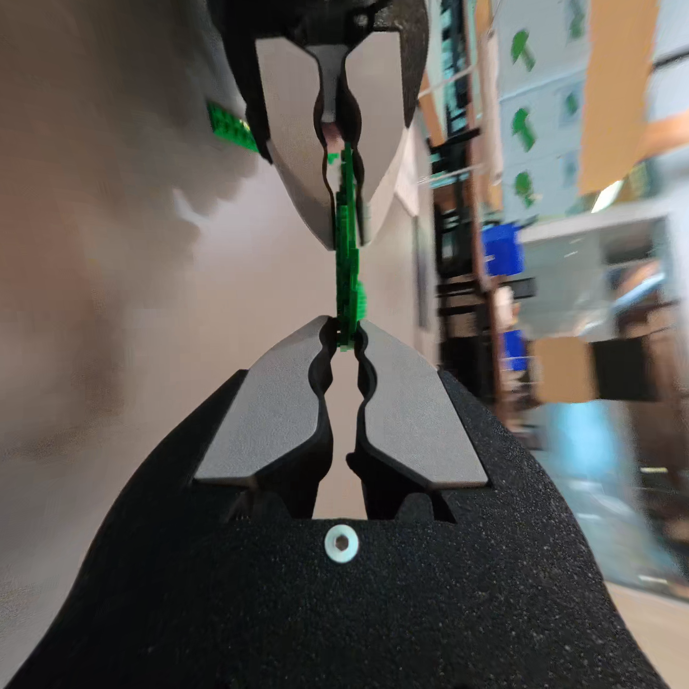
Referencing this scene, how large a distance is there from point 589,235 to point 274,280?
4.411 meters

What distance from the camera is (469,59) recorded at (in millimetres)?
1993

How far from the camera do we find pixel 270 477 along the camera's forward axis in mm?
64

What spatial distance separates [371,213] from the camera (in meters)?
0.142

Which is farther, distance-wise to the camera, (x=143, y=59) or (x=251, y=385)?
(x=143, y=59)

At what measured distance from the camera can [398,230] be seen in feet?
1.735

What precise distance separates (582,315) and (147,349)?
4196 mm

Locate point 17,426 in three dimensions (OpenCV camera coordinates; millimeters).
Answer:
(-124, 31, 109)

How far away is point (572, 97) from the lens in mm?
458

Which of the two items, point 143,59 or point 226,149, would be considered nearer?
point 143,59

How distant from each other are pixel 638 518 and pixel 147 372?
14.597 feet

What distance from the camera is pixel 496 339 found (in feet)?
5.347

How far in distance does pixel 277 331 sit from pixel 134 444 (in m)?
0.122

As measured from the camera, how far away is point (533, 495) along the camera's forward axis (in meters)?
0.061

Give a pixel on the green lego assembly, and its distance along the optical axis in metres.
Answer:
(346,268), 0.116 metres

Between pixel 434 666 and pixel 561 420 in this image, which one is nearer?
pixel 434 666

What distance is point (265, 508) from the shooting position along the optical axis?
0.057 meters

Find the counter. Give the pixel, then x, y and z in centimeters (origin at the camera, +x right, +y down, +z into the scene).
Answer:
(149, 261), at (-10.4, -4.4, 15.4)

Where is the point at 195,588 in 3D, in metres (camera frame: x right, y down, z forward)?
(-0.023, 0.037, 0.044)
